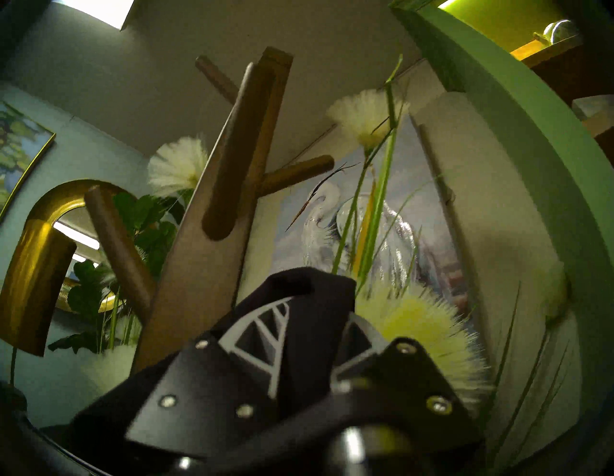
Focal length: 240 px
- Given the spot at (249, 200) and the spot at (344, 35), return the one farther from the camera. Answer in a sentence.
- I think the spot at (344, 35).
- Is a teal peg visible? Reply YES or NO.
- NO
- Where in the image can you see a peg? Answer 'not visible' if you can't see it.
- (229, 186)
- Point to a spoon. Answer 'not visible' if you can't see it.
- not visible
